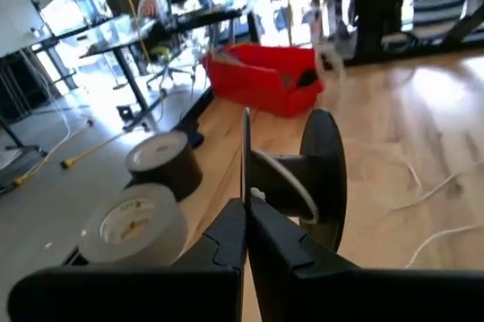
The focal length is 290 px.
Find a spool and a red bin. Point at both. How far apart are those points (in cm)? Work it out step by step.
Spool: pixel (160, 160), depth ≈ 43.7 cm
Red bin: pixel (247, 81), depth ≈ 59.1 cm
Gap across the image ≈ 22.0 cm
Depth gap = 59.1 - 43.7 = 15.4 cm
Total distance = sqrt(gap across the image^2 + depth gap^2) = sqrt(22.0^2 + 15.4^2) = 26.9 cm
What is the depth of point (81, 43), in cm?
255.9
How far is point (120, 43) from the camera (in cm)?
242.2
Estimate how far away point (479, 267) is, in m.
0.256
